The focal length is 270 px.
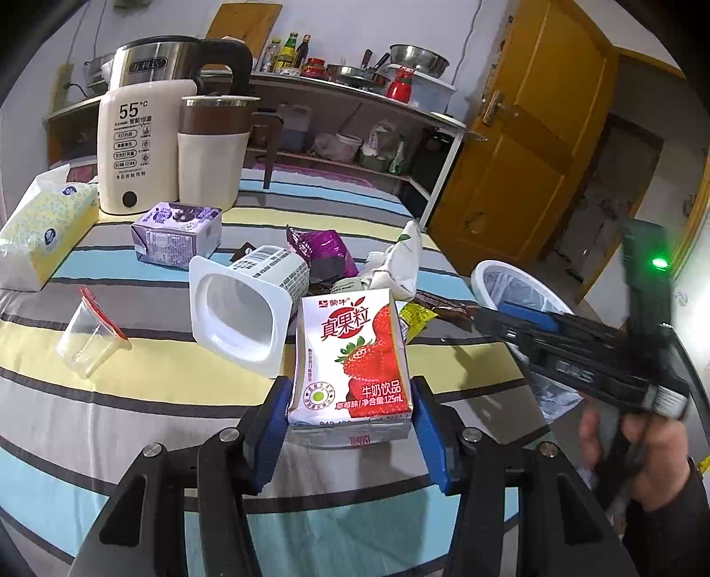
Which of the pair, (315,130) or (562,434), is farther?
(315,130)

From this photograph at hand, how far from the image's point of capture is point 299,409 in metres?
0.105

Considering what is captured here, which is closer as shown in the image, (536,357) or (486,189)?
(536,357)

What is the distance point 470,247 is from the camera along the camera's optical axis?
4.404ft

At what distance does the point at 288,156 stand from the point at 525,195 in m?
1.201

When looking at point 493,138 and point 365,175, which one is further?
point 365,175

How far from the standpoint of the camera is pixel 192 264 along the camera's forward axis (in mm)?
126

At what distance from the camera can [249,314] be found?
0.143 meters

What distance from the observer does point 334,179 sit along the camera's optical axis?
1070 millimetres

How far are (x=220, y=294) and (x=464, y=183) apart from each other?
4.148 ft

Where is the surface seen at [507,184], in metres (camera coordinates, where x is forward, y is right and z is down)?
(1.090, 0.773, -0.622)

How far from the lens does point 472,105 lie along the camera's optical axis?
3.490ft

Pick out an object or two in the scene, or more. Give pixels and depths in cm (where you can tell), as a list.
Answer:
- purple carton [177, 235]: 17.3 cm
- tipped yoghurt cup [239, 310]: 14.2 cm
- tissue box [40, 235]
- kettle [137, 147]
- strawberry milk carton [355, 346]: 12.3 cm
- brown-banded jug [213, 155]: 22.1 cm

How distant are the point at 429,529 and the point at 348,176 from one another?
1285mm

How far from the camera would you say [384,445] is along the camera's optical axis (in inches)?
5.59

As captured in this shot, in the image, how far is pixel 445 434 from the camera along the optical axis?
0.251 feet

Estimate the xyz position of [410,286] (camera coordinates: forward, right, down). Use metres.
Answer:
(0.209, 0.046, -0.018)

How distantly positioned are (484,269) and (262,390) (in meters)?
0.332
